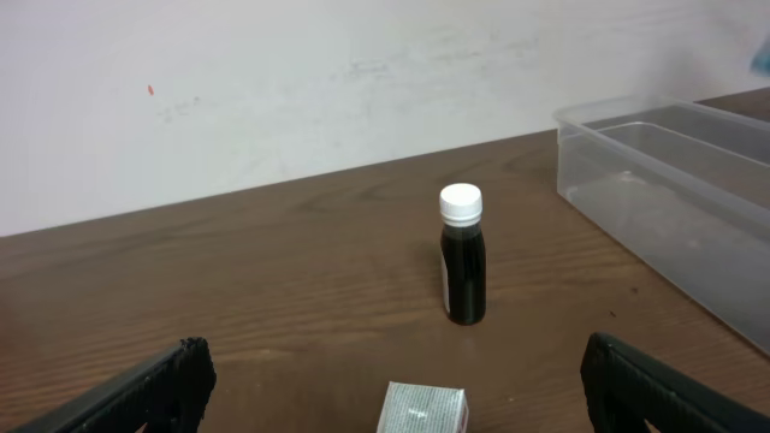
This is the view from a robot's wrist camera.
Q: To centre the container at x=643, y=178 in view, should the wrist camera pan left or right?
A: Right
Q: If the container at x=643, y=178 were shoved to the right across the picture, would it head toward the edge or the middle?
A: The edge
